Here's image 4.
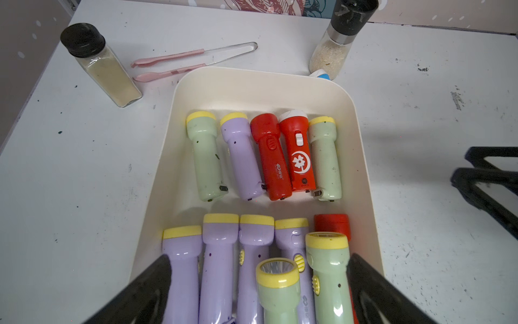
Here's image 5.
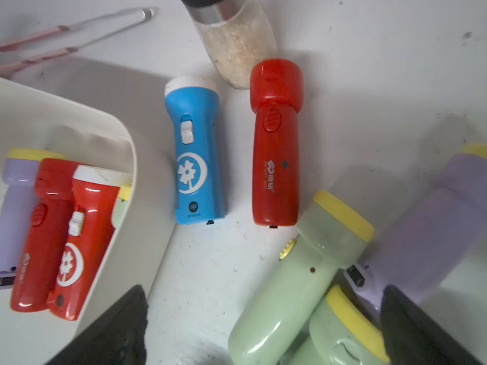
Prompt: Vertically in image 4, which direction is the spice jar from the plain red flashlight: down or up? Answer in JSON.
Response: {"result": "up"}

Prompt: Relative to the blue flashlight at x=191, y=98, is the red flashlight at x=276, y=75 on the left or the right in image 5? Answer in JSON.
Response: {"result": "right"}

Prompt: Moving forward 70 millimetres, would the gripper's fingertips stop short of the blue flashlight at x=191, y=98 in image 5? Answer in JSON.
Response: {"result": true}

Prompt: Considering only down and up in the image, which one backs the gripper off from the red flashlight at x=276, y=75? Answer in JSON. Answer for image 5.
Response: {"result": "down"}

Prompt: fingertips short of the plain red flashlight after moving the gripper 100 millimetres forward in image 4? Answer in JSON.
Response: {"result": true}

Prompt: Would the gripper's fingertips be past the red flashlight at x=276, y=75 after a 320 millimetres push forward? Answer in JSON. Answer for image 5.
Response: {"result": true}

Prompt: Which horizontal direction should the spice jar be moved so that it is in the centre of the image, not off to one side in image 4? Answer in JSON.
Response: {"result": "right"}

